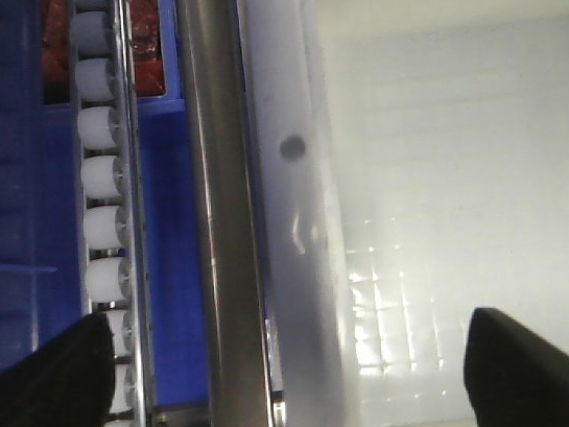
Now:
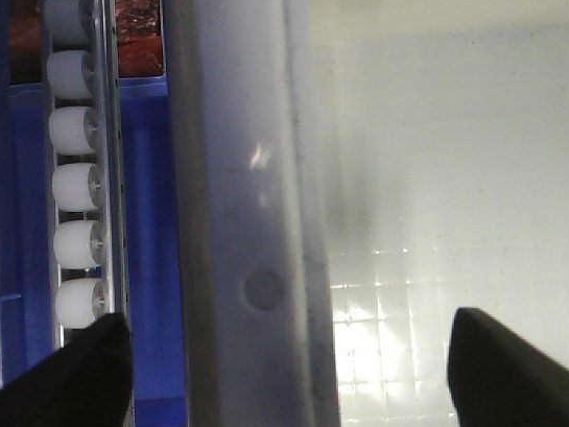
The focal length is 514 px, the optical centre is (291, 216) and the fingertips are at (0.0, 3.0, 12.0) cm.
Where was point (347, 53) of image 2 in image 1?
[335, 53]
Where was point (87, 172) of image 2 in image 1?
[111, 163]
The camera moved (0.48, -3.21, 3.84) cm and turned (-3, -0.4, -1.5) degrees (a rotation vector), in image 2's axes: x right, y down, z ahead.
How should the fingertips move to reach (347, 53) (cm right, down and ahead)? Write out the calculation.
Match in image 1: (335, 53)
Lens distortion: small
Corrected for the turn = (335, 53) rotated by (3, 0.4, 1.5) degrees = (344, 24)
Parallax in y = 24 - 53 = -29 px
Pixels from centre = 24 - 216 = -192 px
Depth = (focal length × move down - pixels from centre × move ahead) / parallax = (514 × (-3.21) - (-192) × 3.84) / (-29) = (-1649.94 - (-737.28)) / (-29) = -912.66 / (-29) = 31.5 cm
Right of the camera = (x - centre x) × depth / focal length = (347 - 291) × 31.5 / 514 = 3.4 cm
Down from the camera = (y - centre y) × depth / focal length = (53 - 216) × 31.5 / 514 = -10.0 cm
From the fingertips = (right, down, depth) - fingertips = (3.4, -10.0, 31.5) - (0.0, 3.0, 12.0) = (3.4, -13.0, 19.5) cm
Between the fingers? no
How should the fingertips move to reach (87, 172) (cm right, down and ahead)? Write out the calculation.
Match in image 1: (111, 163)
Lens distortion: small
Corrected for the turn = (111, 163) rotated by (3, 0.4, 1.5) degrees = (116, 131)
Parallax in y = 131 - 172 = -41 px
Pixels from centre = 131 - 216 = -85 px
Depth = (focal length × move down - pixels from centre × move ahead) / parallax = (514 × (-3.21) - (-85) × 3.84) / (-41) = (-1649.94 - (-326.4)) / (-41) = -1323.54 / (-41) = 32.3 cm
Right of the camera = (x - centre x) × depth / focal length = (87 - 291) × 32.3 / 514 = -12.8 cm
Down from the camera = (y - centre y) × depth / focal length = (172 - 216) × 32.3 / 514 = -2.8 cm
From the fingertips = (right, down, depth) - fingertips = (-12.8, -2.8, 32.3) - (0.0, 3.0, 12.0) = (-12.8, -5.8, 20.3) cm
Between the fingers? no
